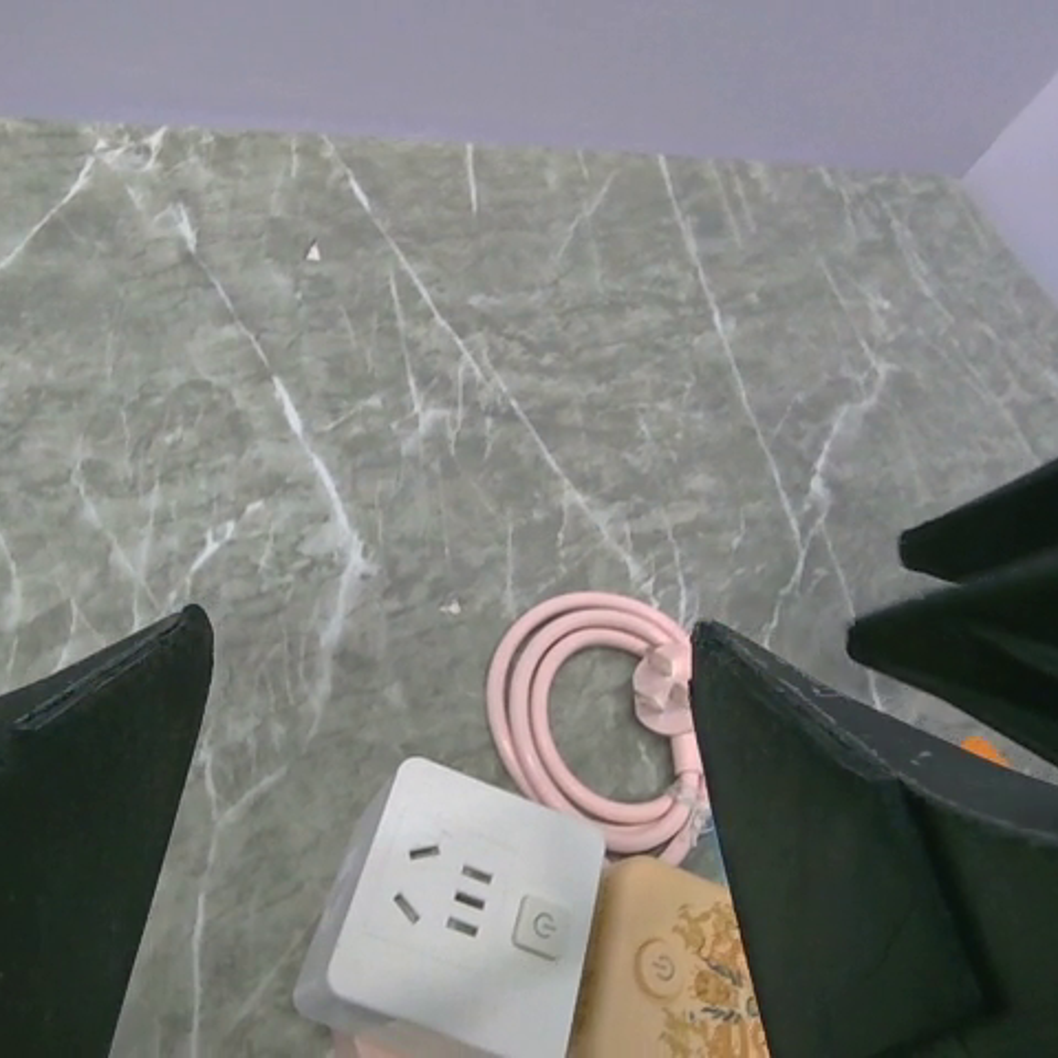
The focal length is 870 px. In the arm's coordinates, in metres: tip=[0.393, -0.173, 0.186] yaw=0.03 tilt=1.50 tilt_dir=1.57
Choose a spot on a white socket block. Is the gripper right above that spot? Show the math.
White socket block: pixel (448, 948)
Where the gripper would land: (290, 871)
Gap right in the image ≈ 0.027 m
Gap up in the image ≈ -0.035 m
Image right, in the arm's axes = (cos(yaw), sin(yaw)) = (cos(0.03), sin(0.03)) = (1.000, 0.030)
Image up, in the arm's axes = (-sin(yaw), cos(yaw)) = (-0.030, 1.000)
Move = gap right × image right + gap up × image up = 0.027 × (1.000, 0.030) + (-0.035) × (-0.030, 1.000) = (0.028, -0.034) m
Goal = tip + move = (0.393, -0.173) + (0.028, -0.034) = (0.421, -0.207) m
Length of the move = √(0.028² + (-0.034)²) = 0.044 m
Lined up (within 0.02 m)? 0.044 ≥ 0.02, so no
